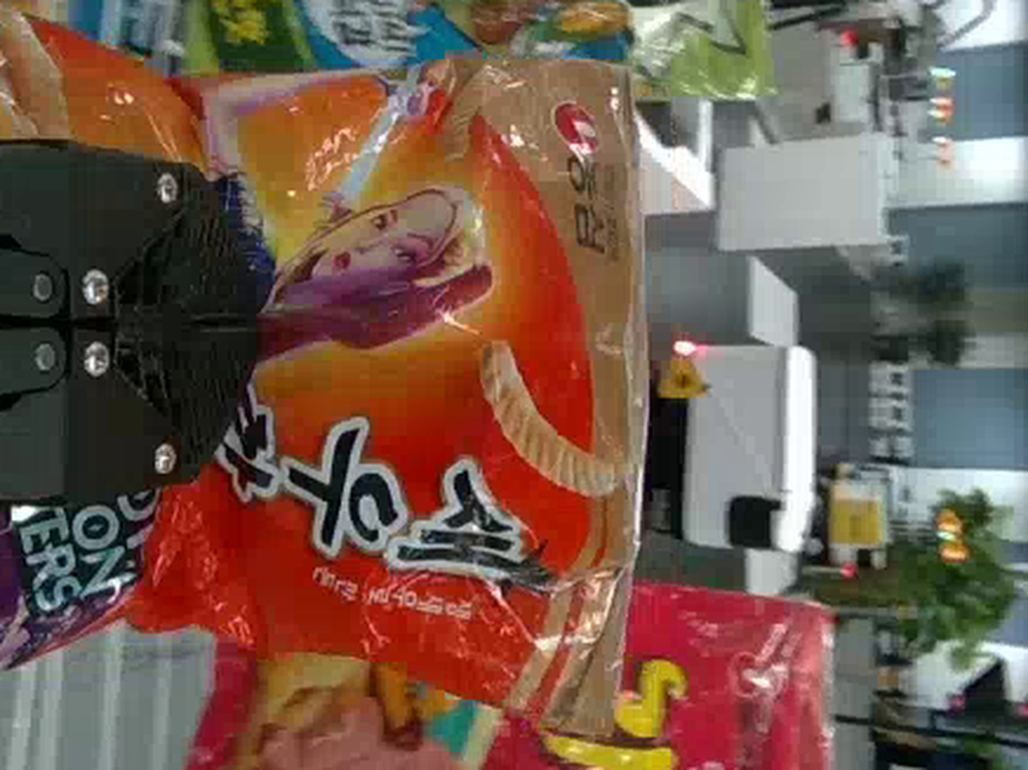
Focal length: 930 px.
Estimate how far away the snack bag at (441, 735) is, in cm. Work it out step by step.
Physical size ≈ 23.1 cm
Edge pixels: (198, 735), (826, 735)
Size in pixels = 826 - 198 = 628 px
Distance = focal length * physical size / size in pixels = 930 * 23.1 / 628 = 34.2 cm
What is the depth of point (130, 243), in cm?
13.4
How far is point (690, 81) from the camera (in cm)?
36.0
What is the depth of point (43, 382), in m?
0.119
